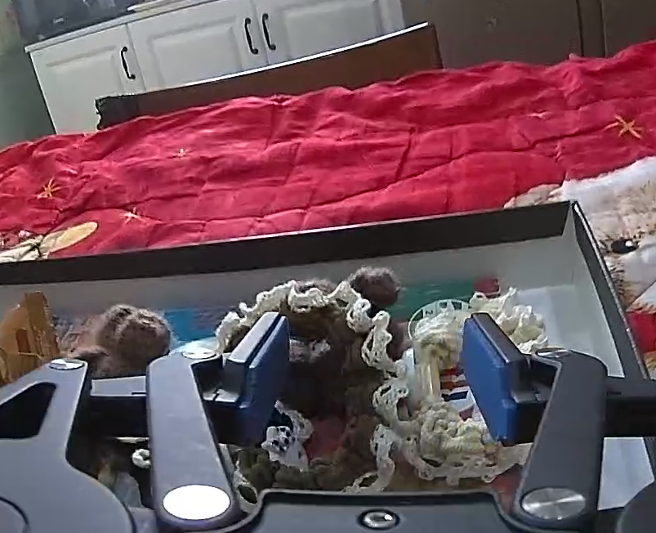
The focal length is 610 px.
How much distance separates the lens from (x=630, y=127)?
354 mm

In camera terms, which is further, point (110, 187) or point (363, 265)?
point (110, 187)

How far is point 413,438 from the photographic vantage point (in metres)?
0.18

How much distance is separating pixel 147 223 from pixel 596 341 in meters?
0.30

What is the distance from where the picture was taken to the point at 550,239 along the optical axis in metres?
0.24

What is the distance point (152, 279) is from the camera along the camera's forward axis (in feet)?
0.95

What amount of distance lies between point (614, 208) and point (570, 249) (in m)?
0.07

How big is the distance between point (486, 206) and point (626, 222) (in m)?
0.08

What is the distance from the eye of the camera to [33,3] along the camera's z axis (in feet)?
6.05

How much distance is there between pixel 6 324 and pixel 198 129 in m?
0.34

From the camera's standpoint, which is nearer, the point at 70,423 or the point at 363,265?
the point at 70,423

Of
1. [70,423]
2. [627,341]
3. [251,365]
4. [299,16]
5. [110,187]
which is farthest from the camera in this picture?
[299,16]

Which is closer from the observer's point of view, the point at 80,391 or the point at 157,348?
the point at 80,391

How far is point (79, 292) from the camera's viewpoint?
30.3cm

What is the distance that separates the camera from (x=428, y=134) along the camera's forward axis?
42.4 cm

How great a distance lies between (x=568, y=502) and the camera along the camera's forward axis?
5.8 cm

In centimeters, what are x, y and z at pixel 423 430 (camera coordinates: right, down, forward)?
(2.8, 5.1, 18.1)

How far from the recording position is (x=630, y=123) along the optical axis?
35.8 cm

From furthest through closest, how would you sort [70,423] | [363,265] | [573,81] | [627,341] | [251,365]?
[573,81]
[363,265]
[627,341]
[251,365]
[70,423]

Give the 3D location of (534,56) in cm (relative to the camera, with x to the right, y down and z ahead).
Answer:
(45.7, -45.8, 123.6)

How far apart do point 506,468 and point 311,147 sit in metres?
0.30

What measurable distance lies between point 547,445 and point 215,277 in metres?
0.23

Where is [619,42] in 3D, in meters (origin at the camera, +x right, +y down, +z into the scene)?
(0.644, -0.483, 1.168)
